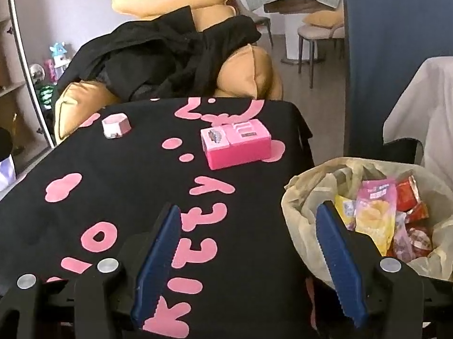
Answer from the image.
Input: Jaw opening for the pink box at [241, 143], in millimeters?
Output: Just about 72mm.
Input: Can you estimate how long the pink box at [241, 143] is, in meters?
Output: I make the pink box at [241, 143] about 0.112m.
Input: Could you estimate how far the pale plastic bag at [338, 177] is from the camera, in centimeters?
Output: The pale plastic bag at [338, 177] sits about 42.7cm away.
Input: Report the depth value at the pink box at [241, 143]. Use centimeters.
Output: Roughly 47.9cm.
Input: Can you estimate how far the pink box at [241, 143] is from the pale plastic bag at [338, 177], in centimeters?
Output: Roughly 16.5cm.
